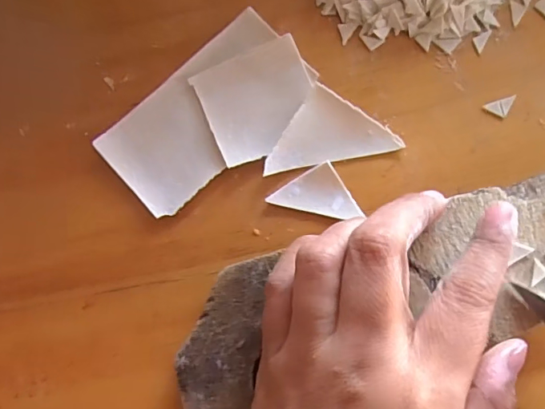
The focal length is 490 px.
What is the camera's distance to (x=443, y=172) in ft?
0.719

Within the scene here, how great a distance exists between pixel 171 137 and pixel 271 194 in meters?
0.054

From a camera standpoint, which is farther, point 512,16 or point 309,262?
point 512,16

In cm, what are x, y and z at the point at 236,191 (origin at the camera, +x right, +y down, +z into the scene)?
(-1.7, -0.6, 22.3)

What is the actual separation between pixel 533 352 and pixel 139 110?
0.670ft

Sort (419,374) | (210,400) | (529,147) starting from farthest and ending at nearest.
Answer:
1. (529,147)
2. (210,400)
3. (419,374)

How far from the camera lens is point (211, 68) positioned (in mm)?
232

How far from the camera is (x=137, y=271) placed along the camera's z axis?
22.4cm

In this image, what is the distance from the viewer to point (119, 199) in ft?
0.741

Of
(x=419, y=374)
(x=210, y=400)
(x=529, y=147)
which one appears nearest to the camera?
(x=419, y=374)

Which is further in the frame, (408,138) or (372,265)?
(408,138)

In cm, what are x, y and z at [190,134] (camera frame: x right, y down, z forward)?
(-3.8, -3.2, 22.8)

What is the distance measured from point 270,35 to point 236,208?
0.273 feet

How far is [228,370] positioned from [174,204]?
0.076m

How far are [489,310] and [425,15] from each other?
0.137 metres

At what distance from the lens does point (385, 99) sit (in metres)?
0.226

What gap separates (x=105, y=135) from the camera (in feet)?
0.747

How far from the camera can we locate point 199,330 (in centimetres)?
20.3

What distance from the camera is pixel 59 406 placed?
218 millimetres

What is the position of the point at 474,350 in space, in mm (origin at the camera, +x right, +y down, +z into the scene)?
(66, 48, 158)

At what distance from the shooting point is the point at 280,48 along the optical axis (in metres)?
0.230

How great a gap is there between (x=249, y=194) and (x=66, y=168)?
8.8 cm
